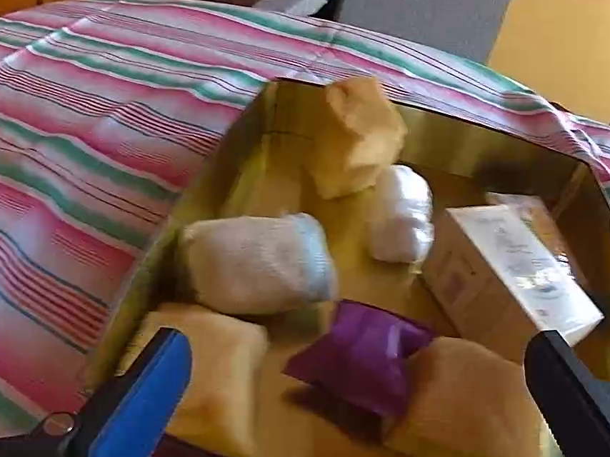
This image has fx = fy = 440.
**Suppose you list the objects from nearest to farthest relative to the camera. Is the purple packet near (353, 363) listed earlier than the yellow sponge near (361, 131)?**
yes

**If someone viewed this photo upside down, would the yellow sponge near (361, 131) look lower than the purple packet near (353, 363) to them?**
yes

